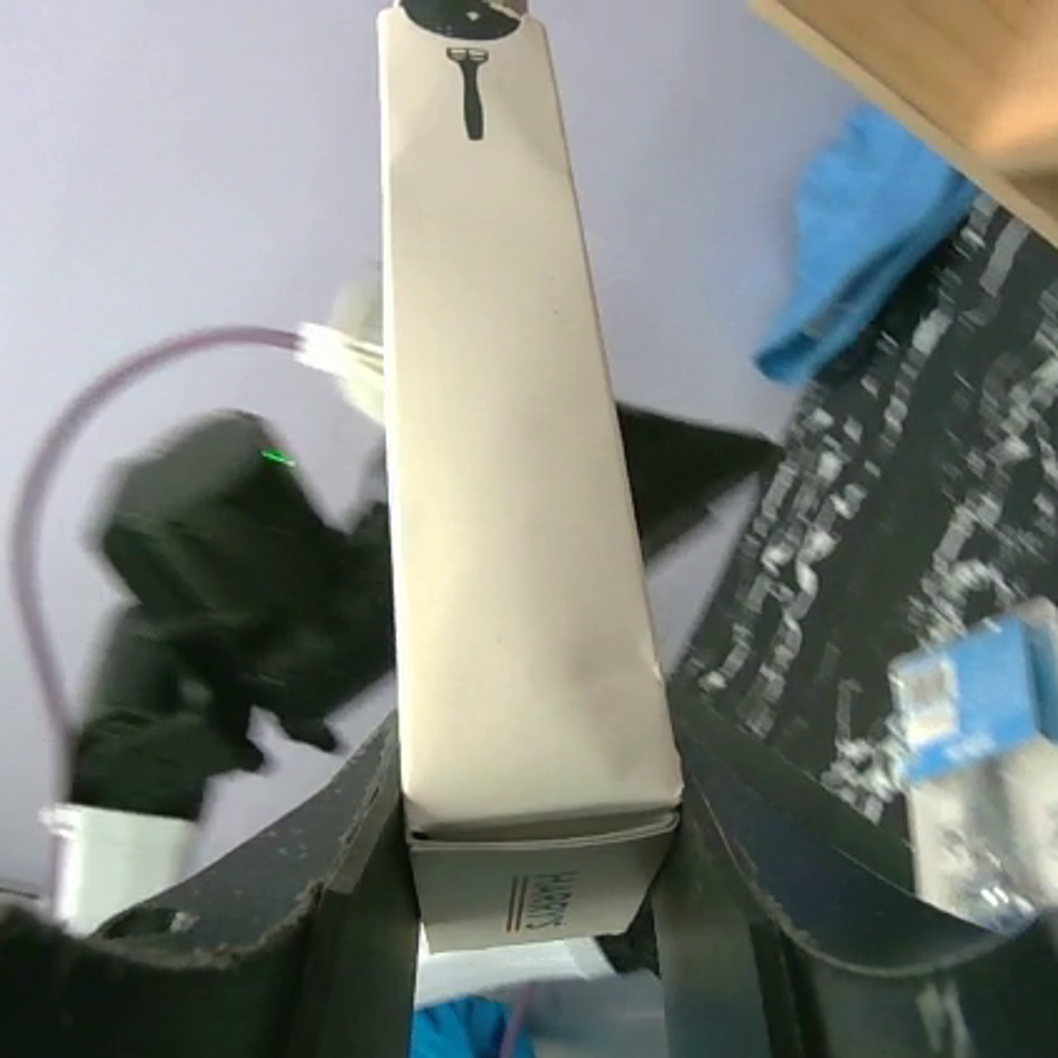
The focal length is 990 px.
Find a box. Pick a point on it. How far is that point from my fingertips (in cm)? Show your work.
Where the fingertips would meet: pixel (542, 740), depth ≈ 14.9 cm
Box: pixel (540, 775), depth ≈ 11.1 cm
Forward = object depth − fingertip depth = 11.1 − 14.9 = -3.8 cm
Right of the fingertips ≈ 0.0 cm
Down from the fingertips ≈ -0.1 cm
Total distance = √(forward² + right² + down²) = √((-3.8)² + 0.0² + (-0.1)²) = 3.8 cm
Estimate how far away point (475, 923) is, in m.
0.130
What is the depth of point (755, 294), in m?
0.796
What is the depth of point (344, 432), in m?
0.724
